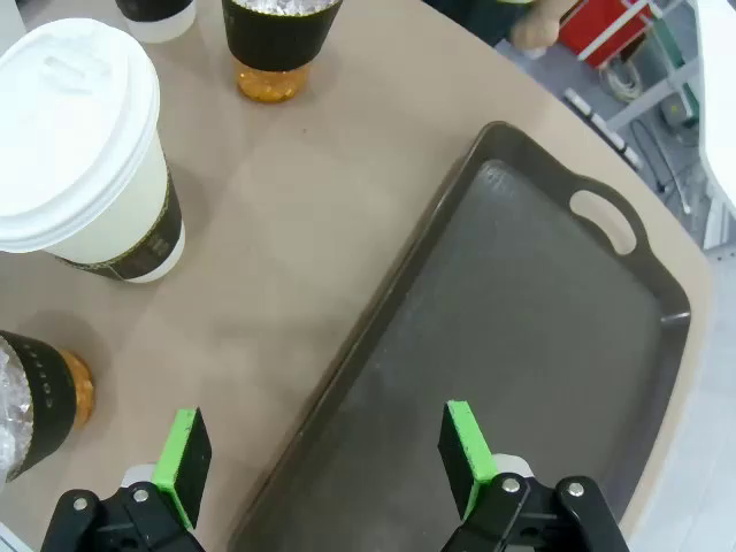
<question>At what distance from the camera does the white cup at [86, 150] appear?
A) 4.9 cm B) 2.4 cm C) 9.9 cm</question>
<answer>C)</answer>
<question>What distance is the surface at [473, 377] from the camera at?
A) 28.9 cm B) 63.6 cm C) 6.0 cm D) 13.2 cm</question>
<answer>A)</answer>
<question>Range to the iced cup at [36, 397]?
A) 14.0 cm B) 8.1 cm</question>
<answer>A)</answer>
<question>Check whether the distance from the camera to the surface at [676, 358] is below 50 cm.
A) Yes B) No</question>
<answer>A)</answer>
